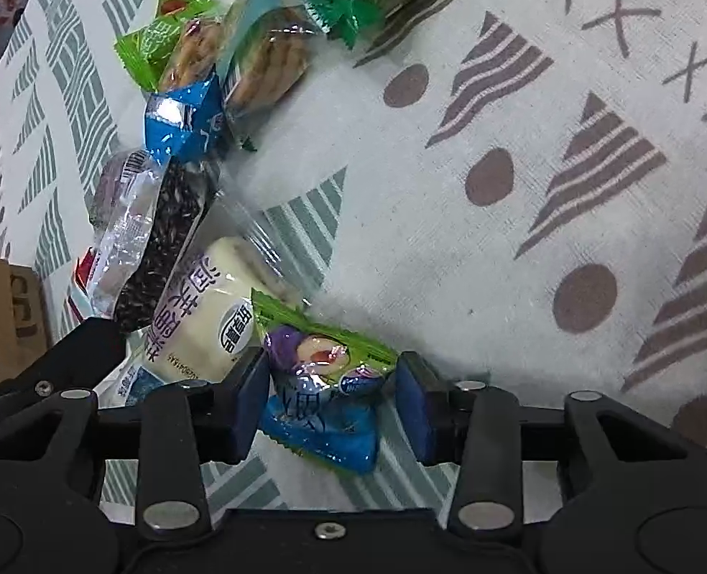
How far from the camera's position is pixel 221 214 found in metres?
0.20

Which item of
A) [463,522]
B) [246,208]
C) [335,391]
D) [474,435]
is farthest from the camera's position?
[246,208]

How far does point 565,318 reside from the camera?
0.12 meters

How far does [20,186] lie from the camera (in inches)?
15.48

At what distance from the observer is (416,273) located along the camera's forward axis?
0.16 metres

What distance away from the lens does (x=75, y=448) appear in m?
0.07

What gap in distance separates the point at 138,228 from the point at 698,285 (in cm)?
16.4

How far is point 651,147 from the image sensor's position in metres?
0.11

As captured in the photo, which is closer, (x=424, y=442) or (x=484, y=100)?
(x=424, y=442)

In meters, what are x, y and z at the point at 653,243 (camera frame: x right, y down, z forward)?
(0.070, -0.009, 0.111)

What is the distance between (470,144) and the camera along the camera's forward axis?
0.15m

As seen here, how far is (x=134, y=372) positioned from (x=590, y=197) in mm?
169

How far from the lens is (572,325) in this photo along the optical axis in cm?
12.3

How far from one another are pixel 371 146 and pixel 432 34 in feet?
0.14

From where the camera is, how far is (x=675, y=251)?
0.352 ft

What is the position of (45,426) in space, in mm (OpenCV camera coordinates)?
(-52, 25, 79)

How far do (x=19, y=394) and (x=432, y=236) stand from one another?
0.12 m

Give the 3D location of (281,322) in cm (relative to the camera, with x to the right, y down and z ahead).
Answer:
(-2.0, 1.0, 14.6)

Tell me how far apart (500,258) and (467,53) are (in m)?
0.06

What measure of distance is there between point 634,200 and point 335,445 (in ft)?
0.32

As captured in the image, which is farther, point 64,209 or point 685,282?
point 64,209

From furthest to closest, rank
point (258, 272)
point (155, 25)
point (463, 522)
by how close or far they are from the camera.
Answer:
point (155, 25) > point (258, 272) > point (463, 522)

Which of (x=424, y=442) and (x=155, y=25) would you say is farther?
(x=155, y=25)
